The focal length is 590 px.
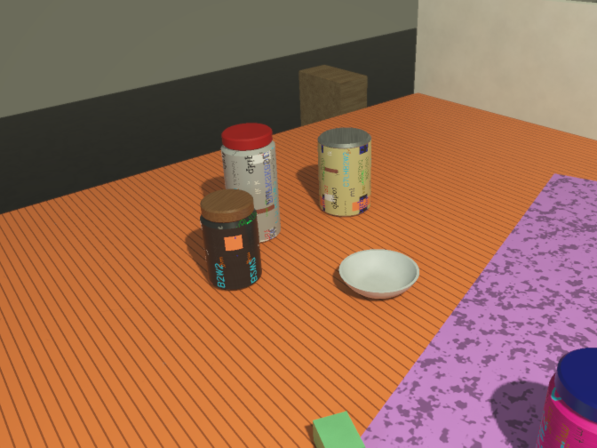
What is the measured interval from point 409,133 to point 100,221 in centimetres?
58.9

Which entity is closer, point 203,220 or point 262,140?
point 203,220

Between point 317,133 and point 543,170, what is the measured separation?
16.26 inches

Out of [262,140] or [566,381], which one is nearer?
[566,381]

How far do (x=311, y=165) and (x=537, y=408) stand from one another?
0.584m

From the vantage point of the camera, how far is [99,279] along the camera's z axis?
28.21 inches

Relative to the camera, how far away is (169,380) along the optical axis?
0.557 metres

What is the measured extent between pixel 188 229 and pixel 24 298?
0.231 meters

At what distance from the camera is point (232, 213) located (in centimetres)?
63.2

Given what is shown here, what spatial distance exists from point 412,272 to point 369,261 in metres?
0.057

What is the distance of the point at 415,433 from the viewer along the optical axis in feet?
1.607

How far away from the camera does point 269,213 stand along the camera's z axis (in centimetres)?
75.7

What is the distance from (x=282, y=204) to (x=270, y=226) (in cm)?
11.7

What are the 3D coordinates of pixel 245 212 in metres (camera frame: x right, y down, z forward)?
(-0.058, -0.012, 0.642)

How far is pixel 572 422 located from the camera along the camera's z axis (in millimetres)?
395

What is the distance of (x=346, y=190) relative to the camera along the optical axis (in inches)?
31.72

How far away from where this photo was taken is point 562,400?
406mm

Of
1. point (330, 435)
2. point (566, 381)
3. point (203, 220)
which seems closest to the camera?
point (566, 381)

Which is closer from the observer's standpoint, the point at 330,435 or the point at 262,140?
the point at 330,435

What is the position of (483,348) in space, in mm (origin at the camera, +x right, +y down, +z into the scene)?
(181, 122, 577)

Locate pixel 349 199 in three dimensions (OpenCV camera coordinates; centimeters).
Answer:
(7.1, -3.4, 81.2)

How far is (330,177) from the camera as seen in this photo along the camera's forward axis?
80.4cm

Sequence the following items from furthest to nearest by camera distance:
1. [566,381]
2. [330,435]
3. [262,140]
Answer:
[262,140] > [330,435] > [566,381]
